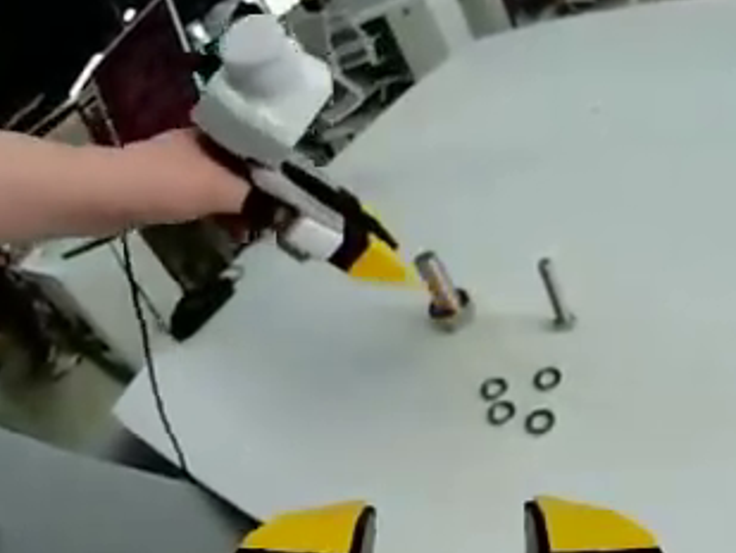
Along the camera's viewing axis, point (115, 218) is twenty-six centimetres out.
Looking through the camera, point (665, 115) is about forty-nine centimetres away.
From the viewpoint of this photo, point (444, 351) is thirty-nine centimetres away.
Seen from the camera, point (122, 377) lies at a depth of two hundred fifty-one centimetres.
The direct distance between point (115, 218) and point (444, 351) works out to twenty-six centimetres.
